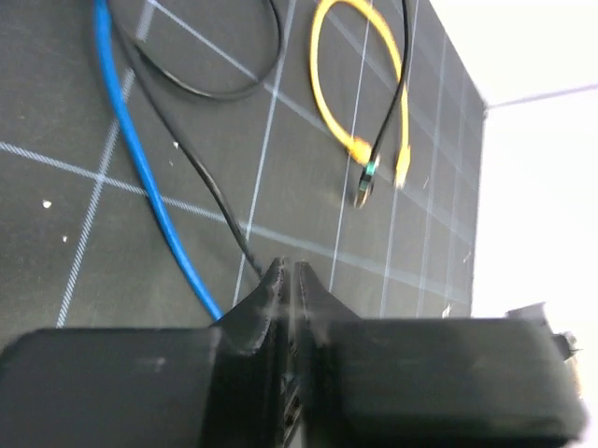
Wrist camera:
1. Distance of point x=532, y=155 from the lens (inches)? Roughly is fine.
roughly 28 in
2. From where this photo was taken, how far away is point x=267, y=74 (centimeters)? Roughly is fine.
roughly 28 cm
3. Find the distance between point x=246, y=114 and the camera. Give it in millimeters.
roughly 261 mm
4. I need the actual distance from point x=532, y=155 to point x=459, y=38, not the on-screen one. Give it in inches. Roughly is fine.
roughly 11 in
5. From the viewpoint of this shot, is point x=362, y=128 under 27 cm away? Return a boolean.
false
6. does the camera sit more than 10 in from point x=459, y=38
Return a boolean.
true
